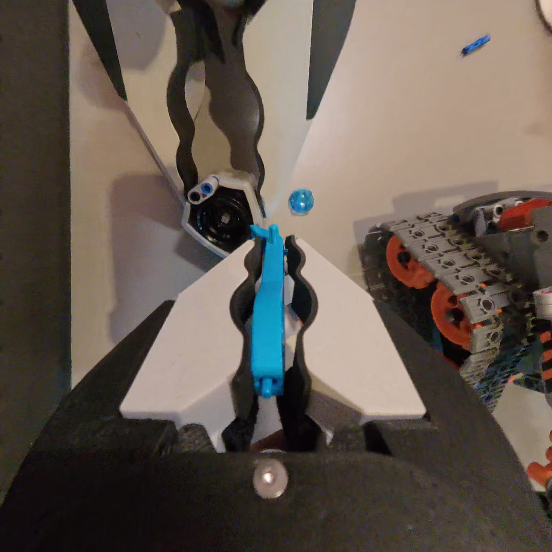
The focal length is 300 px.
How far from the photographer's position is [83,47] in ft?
0.556

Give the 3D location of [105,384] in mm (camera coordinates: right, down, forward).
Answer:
(-38, 24, 68)

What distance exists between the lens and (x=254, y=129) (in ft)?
0.627

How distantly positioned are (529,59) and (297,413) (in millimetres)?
323

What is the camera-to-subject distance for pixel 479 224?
173 millimetres

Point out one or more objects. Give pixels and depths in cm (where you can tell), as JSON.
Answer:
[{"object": "clear blue bead", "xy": [300, 200]}, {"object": "tracked brick vehicle", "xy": [479, 280], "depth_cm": 14.0}]

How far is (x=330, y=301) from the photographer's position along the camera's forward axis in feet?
0.308

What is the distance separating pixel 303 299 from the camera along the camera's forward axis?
0.337 feet

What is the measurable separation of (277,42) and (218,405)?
0.119 m

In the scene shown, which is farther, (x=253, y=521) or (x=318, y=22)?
(x=318, y=22)

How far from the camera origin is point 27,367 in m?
0.147

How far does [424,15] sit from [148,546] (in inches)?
12.38

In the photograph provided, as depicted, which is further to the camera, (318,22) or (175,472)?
(318,22)

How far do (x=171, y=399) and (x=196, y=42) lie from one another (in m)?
0.143

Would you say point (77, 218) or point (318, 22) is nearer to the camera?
point (318, 22)

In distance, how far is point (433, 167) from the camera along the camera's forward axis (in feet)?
0.717

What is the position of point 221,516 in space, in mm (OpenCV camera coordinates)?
(-8, 36, 46)

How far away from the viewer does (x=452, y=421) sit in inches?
2.47
